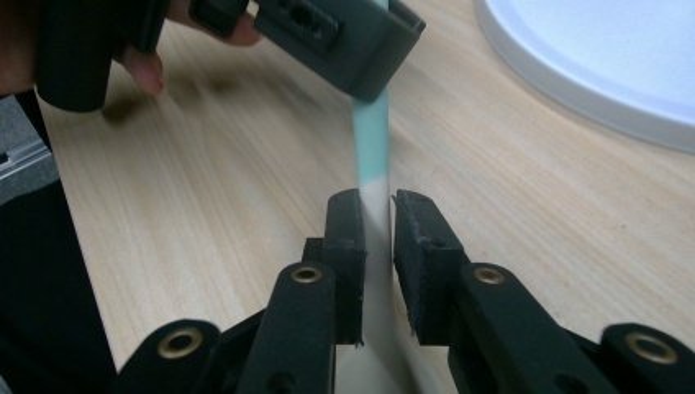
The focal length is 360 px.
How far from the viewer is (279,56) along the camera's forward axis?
0.189 m

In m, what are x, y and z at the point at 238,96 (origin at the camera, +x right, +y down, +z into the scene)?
(-0.054, -0.050, 0.177)

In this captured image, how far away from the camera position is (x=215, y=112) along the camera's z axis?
0.568ft

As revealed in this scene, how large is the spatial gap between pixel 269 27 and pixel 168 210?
0.089 metres

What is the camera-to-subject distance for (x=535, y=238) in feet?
0.400

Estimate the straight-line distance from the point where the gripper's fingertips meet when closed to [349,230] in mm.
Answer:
36

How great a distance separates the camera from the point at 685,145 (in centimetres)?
13.0

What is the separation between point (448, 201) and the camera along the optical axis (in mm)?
133

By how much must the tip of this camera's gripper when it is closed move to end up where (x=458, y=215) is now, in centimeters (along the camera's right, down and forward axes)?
(3.2, 0.0, 1.7)

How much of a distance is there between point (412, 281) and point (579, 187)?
9.2 centimetres

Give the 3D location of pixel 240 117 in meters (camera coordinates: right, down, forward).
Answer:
(-0.051, -0.038, 0.169)

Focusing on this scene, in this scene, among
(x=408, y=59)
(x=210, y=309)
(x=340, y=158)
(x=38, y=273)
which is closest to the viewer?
(x=210, y=309)

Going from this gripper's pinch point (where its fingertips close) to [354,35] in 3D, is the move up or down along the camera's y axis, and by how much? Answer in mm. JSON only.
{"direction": "up", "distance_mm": 49}

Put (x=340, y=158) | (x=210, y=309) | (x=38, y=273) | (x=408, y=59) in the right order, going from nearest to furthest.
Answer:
(x=210, y=309), (x=340, y=158), (x=408, y=59), (x=38, y=273)

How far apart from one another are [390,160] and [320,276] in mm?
88

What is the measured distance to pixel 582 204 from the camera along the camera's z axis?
12.6 cm

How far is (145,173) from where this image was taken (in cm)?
15.8

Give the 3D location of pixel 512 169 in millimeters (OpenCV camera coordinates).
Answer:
(64, -10, 137)

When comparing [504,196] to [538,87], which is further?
[538,87]

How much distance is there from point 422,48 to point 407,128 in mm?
54

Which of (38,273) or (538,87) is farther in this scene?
(38,273)

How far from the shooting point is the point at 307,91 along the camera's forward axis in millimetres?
173

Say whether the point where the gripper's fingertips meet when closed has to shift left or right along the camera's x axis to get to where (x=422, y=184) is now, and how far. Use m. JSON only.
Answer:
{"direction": "right", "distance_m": 0.020}

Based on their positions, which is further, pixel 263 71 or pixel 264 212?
pixel 263 71

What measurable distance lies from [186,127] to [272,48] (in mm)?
65

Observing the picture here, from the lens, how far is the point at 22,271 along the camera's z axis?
8.73 inches

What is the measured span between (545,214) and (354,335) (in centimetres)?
9.0
